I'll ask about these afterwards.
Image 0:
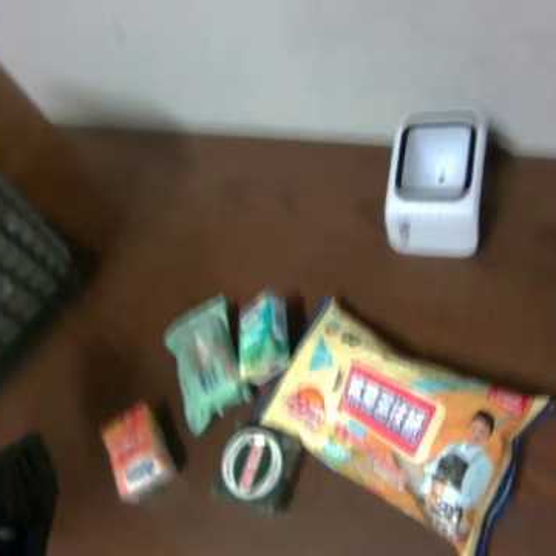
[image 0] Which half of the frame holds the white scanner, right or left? right
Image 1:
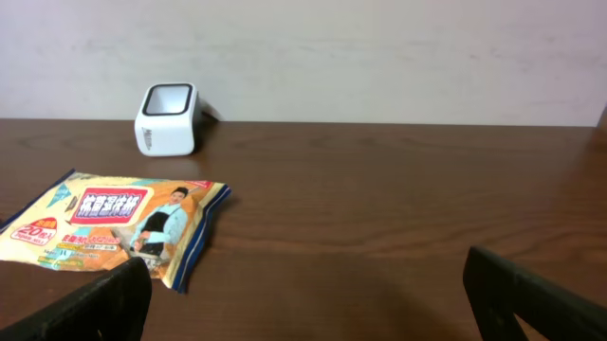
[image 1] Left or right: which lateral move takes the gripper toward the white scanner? left
